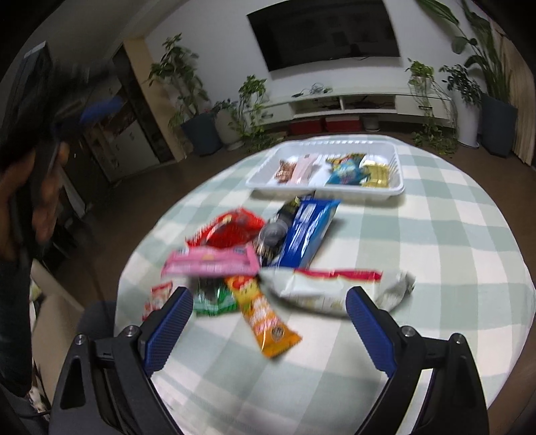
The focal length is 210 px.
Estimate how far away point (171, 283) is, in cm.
27.5
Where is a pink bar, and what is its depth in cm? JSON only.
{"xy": [305, 167], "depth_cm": 36.8}
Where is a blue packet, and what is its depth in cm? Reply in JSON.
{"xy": [308, 231], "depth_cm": 22.5}
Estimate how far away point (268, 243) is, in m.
0.246
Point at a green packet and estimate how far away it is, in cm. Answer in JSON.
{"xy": [214, 298], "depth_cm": 22.8}
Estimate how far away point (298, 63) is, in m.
1.459
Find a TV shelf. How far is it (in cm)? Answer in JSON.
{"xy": [352, 100], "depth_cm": 148.4}
